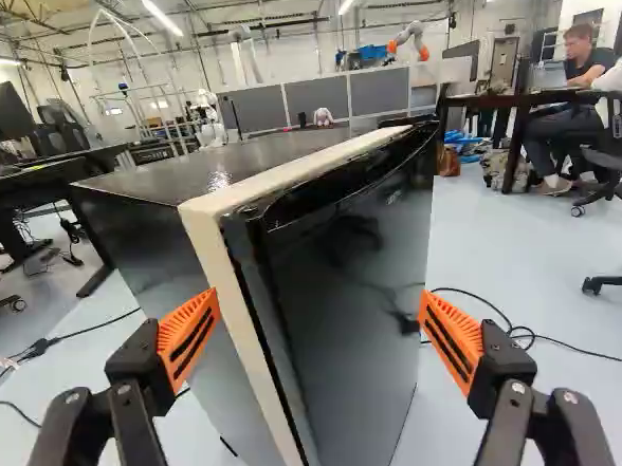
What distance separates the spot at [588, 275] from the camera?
45.4 in
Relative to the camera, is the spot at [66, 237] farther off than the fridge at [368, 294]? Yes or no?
Yes
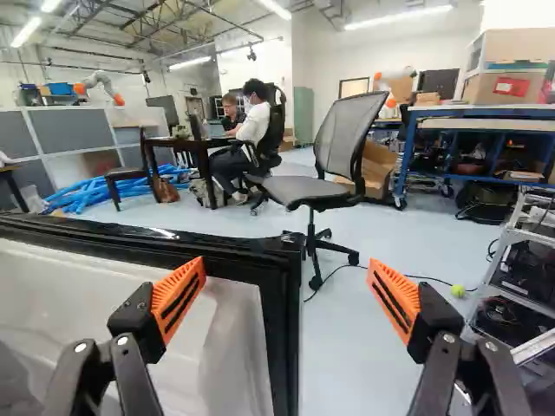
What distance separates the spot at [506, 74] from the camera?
56.8 in
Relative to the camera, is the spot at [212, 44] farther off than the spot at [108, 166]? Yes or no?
Yes
